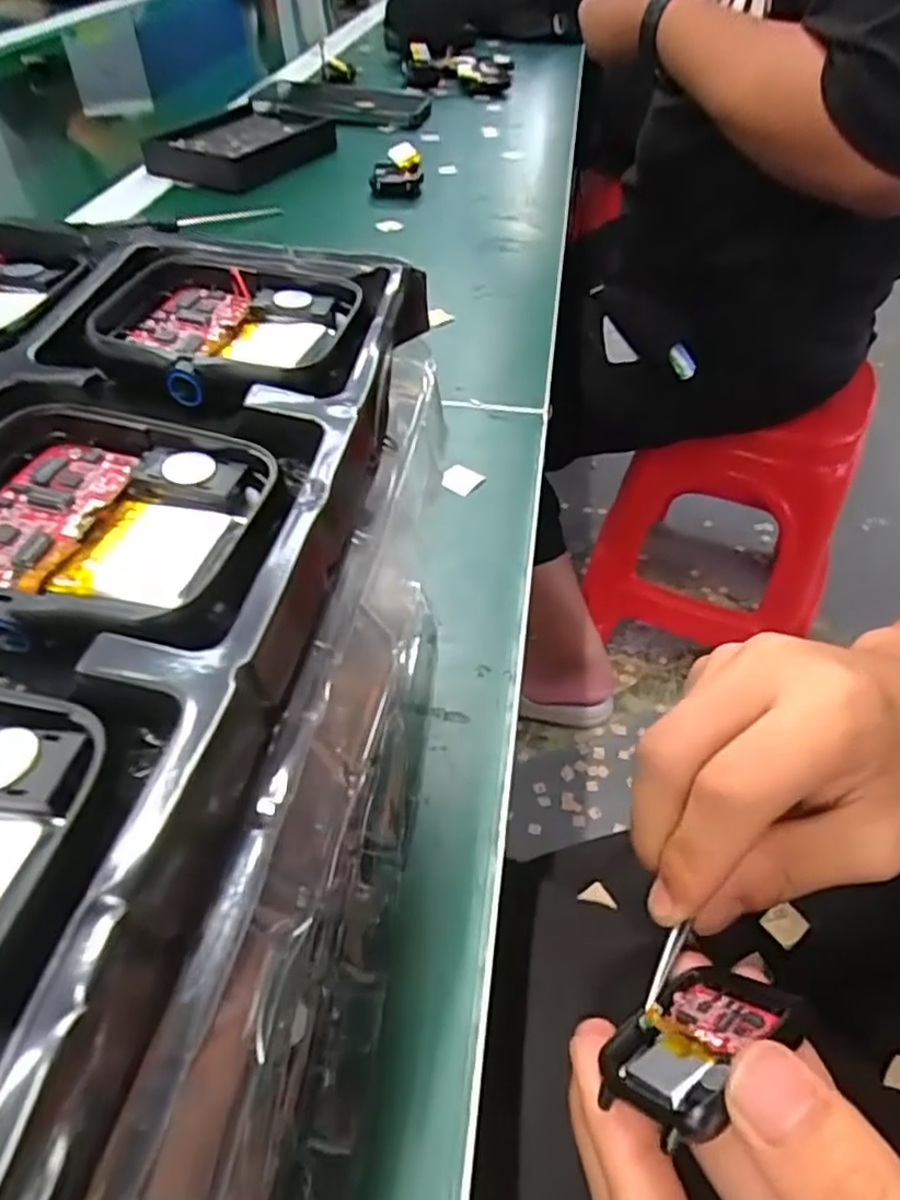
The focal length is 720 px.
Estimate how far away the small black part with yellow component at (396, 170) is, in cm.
54.6
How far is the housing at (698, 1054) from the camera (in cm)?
17.1
